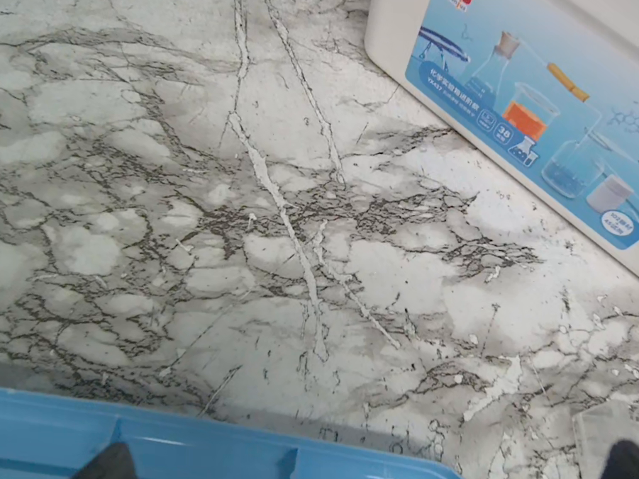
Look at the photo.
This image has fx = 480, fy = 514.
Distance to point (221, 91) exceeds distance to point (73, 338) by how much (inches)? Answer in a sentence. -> The range offset of point (221, 91) beyond point (73, 338) is 3.2 in.
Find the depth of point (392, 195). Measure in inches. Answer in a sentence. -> The camera is separated from point (392, 195) by 11.6 in.
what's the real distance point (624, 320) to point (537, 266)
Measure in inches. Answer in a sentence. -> distance from point (624, 320) to point (537, 266) is roughly 2.4 in
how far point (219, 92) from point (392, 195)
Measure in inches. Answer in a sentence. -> From point (219, 92) to point (392, 195) it is 5.1 in.
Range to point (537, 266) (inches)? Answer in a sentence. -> The z-distance from the camera to point (537, 266) is 11.4 in.
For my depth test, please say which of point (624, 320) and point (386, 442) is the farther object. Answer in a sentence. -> Checking point (624, 320) against point (386, 442), the farther from the camera turns out to be point (624, 320).
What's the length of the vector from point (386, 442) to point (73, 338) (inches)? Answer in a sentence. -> Measured point to point, point (386, 442) and point (73, 338) are 5.9 in apart.
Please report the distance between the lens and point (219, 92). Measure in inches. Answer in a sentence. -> The camera is separated from point (219, 92) by 12.3 in.
